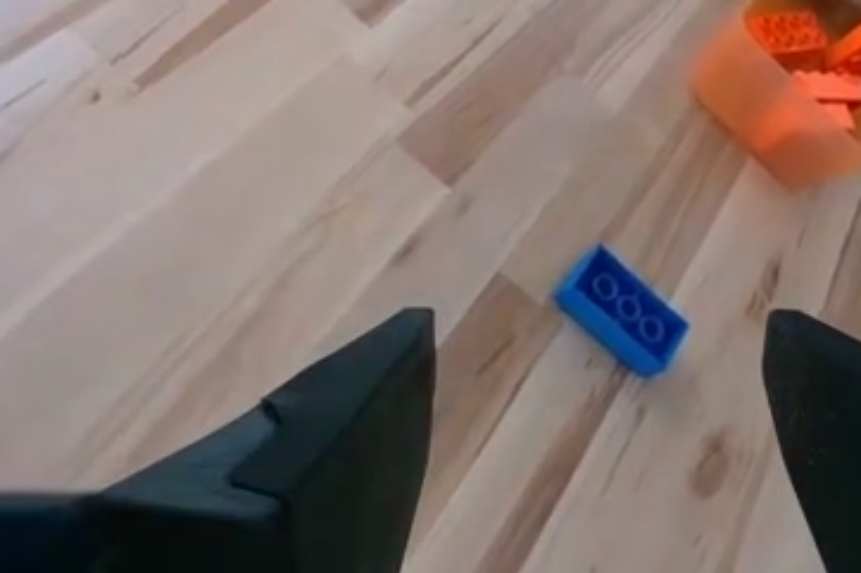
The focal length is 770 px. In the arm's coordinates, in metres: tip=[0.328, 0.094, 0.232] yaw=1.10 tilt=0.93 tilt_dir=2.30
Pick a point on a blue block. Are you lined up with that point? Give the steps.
Blue block: at (605, 298)
Going straight down, the gripper lands at: (306, 525)
Gap right in the image ≈ 0.129 m
Gap up in the image ≈ 0.110 m
Image right, in the arm's axes = (cos(yaw), sin(yaw)) = (cos(1.10), sin(1.10)) = (0.454, 0.891)
Image up, in the arm's axes = (-sin(yaw), cos(yaw)) = (-0.891, 0.454)
Move = gap right · image right + gap up · image up = 0.129 · (0.454, 0.891) + 0.110 · (-0.891, 0.454) = (-0.039, 0.165) m
Goal = tip + move = (0.328, 0.094) + (-0.039, 0.165) = (0.289, 0.259) m
Length of the move = √((-0.039)² + 0.165²) = 0.170 m
Lined up (within 0.02 m)? 0.170 ≥ 0.02, so no
